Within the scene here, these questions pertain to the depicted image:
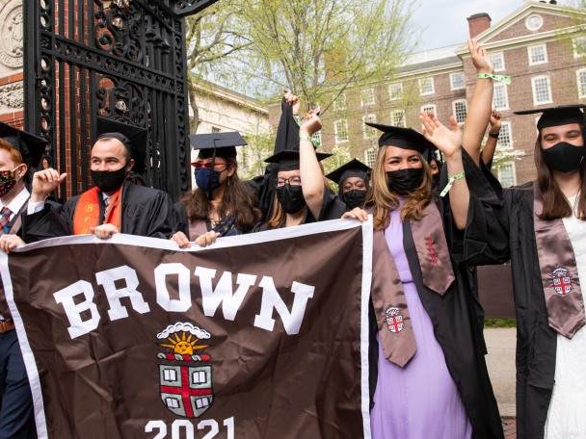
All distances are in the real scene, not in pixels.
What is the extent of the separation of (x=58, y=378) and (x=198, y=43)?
645 inches

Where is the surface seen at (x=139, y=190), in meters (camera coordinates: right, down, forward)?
(-1.10, -0.21, 4.34)

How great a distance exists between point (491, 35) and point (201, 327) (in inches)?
1823

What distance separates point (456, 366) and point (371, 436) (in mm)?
584

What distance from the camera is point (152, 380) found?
3619mm

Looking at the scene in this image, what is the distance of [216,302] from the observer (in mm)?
3589

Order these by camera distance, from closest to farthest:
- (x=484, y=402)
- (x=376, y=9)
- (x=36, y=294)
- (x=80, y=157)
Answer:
(x=484, y=402) < (x=36, y=294) < (x=80, y=157) < (x=376, y=9)

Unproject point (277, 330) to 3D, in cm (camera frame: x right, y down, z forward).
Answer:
(-9, 63, 350)

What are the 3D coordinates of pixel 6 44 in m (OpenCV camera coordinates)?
(-3.01, -1.84, 6.28)

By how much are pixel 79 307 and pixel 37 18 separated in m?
2.49

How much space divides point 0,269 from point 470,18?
48.0 meters

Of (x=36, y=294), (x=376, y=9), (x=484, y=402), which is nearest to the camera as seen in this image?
(x=484, y=402)

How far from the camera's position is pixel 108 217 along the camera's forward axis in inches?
163

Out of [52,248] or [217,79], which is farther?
[217,79]

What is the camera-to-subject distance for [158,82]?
20.1 ft

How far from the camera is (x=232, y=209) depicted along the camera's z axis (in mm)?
4658

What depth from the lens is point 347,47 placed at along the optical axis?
16.9 m

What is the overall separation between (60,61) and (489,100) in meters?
3.53

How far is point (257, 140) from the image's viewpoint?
1951 cm

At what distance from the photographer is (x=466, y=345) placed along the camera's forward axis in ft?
10.3

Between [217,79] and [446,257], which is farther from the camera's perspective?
[217,79]

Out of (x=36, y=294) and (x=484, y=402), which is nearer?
(x=484, y=402)

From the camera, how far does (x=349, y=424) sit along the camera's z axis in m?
3.31
